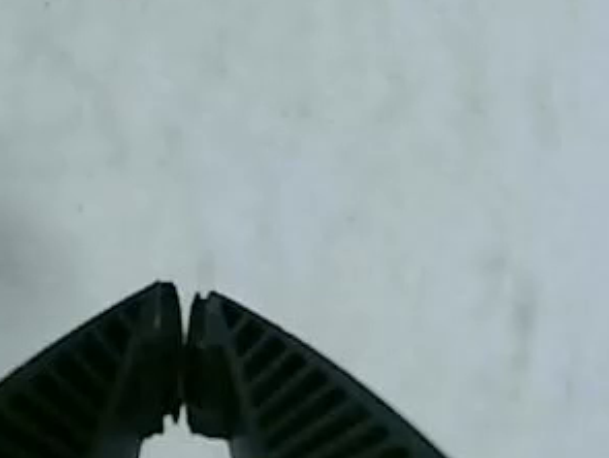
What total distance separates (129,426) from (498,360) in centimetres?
10.7

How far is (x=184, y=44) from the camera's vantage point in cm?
17.2

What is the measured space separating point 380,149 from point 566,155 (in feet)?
0.158

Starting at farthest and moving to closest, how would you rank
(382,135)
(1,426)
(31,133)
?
(382,135)
(31,133)
(1,426)

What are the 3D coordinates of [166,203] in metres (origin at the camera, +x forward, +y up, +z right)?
(0.167, 0.005, -0.025)

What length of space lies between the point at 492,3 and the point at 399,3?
0.024 m

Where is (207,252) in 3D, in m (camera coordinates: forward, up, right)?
(0.170, -0.004, -0.018)

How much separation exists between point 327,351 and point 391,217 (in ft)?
0.100

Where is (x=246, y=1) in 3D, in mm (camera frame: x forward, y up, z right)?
(179, 44, -11)

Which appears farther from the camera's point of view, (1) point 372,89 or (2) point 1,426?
(1) point 372,89

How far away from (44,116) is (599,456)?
0.449ft

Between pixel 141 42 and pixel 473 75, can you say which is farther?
pixel 473 75

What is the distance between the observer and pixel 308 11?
18.6 centimetres

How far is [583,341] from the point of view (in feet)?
0.688

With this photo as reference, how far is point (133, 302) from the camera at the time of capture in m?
0.128

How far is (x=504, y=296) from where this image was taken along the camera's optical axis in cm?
20.1

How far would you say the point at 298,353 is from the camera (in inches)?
4.54

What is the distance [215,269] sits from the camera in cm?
17.1

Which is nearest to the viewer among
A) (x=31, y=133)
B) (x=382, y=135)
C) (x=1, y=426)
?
(x=1, y=426)

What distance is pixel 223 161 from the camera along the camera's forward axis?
174 mm

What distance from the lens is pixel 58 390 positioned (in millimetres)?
108
